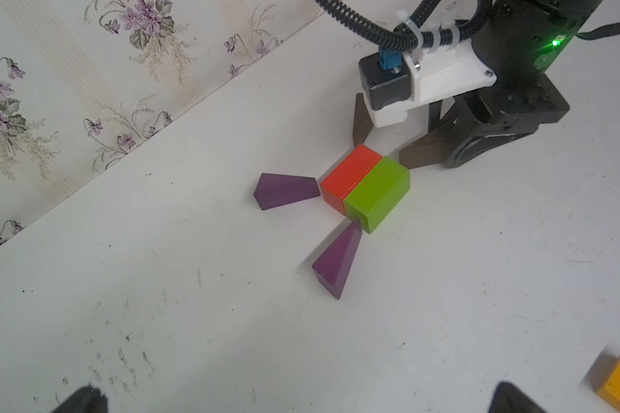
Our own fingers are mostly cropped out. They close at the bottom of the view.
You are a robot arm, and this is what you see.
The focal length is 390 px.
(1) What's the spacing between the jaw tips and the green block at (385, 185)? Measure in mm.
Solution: It measures 273 millimetres.
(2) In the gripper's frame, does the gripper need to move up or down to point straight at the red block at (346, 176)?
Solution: To aim directly at the red block at (346, 176), the end effector must shift, in its own frame, down.
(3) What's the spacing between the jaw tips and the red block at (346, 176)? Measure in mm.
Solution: It measures 282 millimetres.
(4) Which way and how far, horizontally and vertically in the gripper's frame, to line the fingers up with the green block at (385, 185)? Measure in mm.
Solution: It's 81 millimetres to the right and 72 millimetres down in the gripper's frame.
